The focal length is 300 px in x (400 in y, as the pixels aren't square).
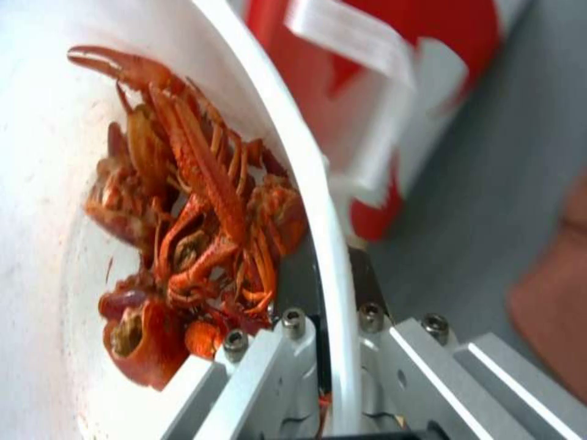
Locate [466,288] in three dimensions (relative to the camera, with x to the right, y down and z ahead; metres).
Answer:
(0.223, 0.067, 0.384)

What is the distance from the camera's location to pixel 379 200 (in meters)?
0.470

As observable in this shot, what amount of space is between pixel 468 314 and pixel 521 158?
0.154m

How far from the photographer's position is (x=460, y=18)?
330mm

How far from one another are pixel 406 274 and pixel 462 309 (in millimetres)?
95

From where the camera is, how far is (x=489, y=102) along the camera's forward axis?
377 mm

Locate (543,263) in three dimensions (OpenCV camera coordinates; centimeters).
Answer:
(25.6, 3.4, 30.4)

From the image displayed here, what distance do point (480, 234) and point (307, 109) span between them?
0.249 meters

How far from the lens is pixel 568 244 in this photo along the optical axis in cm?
28.5

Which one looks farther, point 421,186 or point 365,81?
point 421,186

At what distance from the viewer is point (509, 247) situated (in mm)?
345

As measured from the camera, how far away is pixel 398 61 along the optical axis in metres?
0.270

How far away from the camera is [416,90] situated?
1.155 feet

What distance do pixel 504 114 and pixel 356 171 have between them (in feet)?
0.601

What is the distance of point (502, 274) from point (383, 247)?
0.190 metres

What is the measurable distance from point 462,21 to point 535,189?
0.531 ft

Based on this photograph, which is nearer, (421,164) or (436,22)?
(436,22)

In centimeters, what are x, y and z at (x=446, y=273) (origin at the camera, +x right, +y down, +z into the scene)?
(21.1, 5.6, 41.1)

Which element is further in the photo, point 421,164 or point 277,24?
point 421,164

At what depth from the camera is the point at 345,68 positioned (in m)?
0.307

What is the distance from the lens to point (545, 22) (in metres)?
0.332
